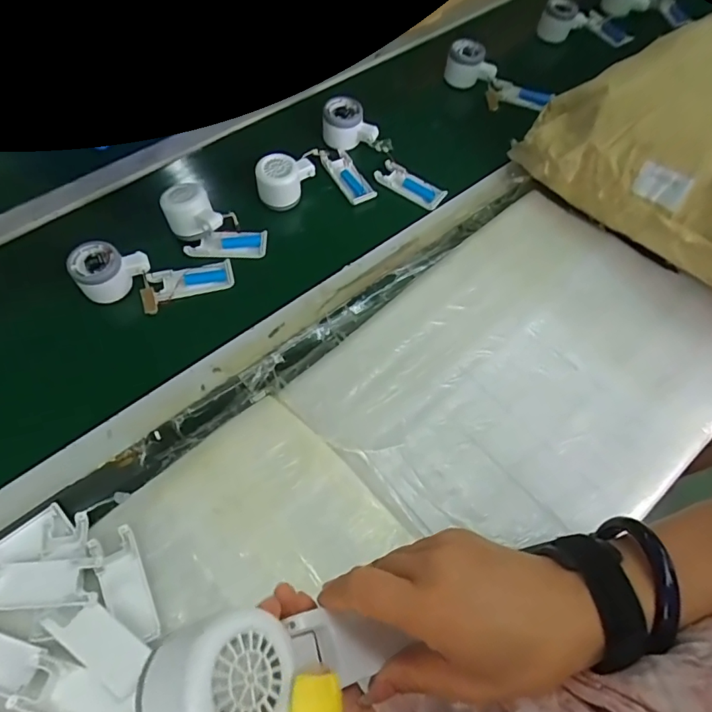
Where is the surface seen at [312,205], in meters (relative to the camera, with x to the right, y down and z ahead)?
(-0.062, -0.217, 0.704)

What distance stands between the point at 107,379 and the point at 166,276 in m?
0.305

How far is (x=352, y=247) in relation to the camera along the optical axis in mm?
688

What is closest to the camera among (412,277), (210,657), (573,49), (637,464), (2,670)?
(210,657)

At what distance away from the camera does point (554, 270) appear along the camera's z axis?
64.8 centimetres

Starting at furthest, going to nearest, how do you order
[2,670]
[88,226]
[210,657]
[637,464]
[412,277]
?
[88,226], [412,277], [637,464], [2,670], [210,657]

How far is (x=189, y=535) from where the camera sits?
48.0cm

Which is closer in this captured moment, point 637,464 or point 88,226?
point 637,464

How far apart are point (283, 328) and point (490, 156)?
16.40 inches

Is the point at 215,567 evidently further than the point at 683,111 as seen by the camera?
No

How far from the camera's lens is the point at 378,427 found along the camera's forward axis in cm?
54.6

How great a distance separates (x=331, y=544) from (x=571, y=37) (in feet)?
3.144

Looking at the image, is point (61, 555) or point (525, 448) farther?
point (525, 448)

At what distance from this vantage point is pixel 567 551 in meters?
0.264

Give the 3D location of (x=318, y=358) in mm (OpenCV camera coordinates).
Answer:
(-45, 3, 580)

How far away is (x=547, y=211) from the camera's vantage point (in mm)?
696

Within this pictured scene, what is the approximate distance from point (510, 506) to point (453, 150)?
1.789 feet

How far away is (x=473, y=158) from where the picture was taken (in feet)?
2.446

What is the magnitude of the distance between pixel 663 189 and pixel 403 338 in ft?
1.166

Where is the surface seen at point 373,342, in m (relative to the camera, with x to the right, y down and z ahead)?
(0.021, -0.017, 0.593)

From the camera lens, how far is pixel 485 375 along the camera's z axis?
1.907 feet

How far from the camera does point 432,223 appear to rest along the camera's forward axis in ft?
2.230

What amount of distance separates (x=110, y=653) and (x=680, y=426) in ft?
2.094
